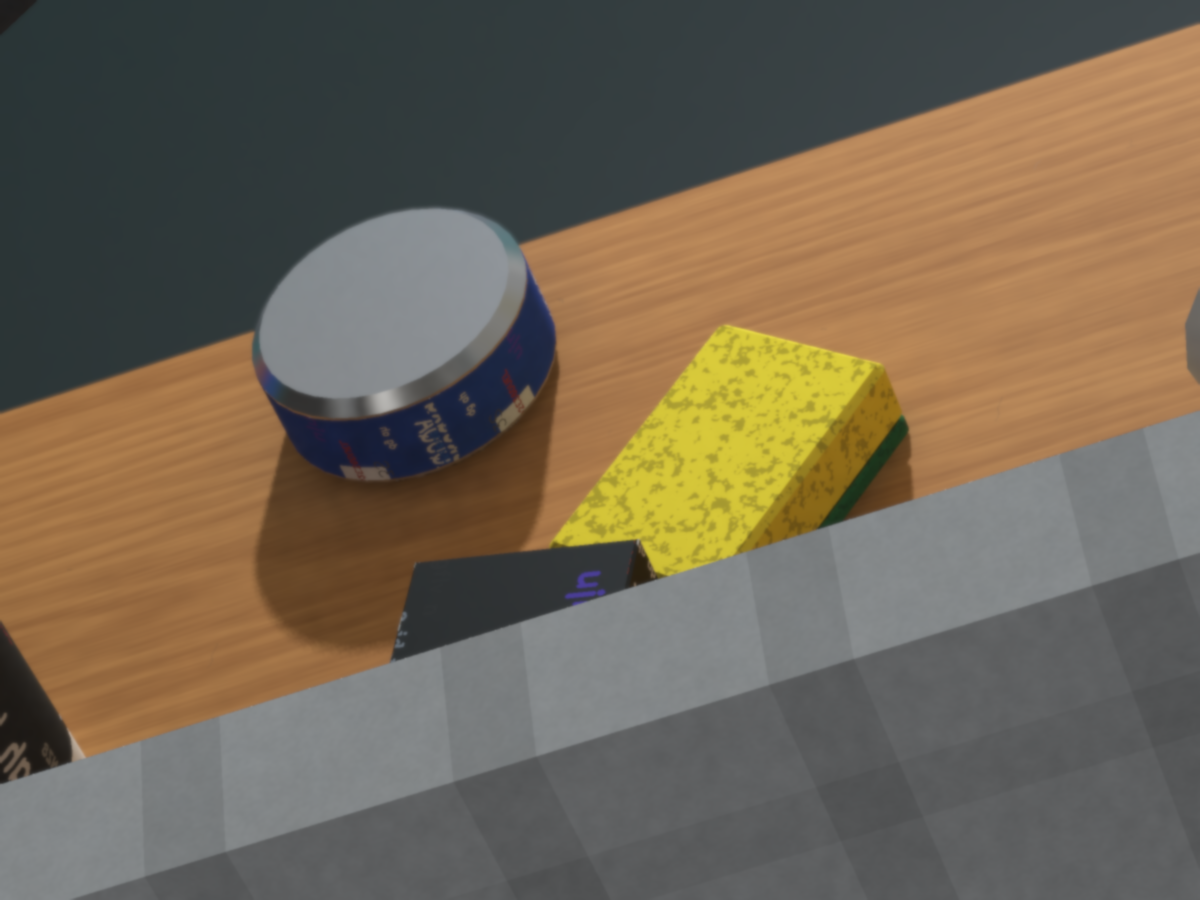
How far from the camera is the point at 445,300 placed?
131.4 centimetres

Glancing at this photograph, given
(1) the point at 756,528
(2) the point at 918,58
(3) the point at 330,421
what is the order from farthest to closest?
(2) the point at 918,58, (3) the point at 330,421, (1) the point at 756,528

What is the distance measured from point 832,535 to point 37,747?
0.78 m

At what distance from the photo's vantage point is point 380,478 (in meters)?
1.31

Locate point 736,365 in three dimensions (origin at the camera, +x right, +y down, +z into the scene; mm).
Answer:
(38, -23, 1266)

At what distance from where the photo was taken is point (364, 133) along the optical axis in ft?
8.82

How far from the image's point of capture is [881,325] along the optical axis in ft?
4.26

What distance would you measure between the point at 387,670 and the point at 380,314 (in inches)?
32.73

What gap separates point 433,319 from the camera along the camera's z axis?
4.298ft

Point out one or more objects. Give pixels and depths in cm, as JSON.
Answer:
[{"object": "sponge", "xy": [745, 453], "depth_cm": 124.0}]

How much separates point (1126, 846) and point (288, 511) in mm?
847

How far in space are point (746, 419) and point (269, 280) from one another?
1.40 m

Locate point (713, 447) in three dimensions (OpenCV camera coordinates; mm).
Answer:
(31, -1, 1246)

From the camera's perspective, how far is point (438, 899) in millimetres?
489

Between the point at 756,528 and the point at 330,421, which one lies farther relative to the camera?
the point at 330,421

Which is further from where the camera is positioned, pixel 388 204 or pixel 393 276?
pixel 388 204

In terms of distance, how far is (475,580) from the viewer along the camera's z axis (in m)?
1.18

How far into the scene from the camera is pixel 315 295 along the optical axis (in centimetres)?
133.5
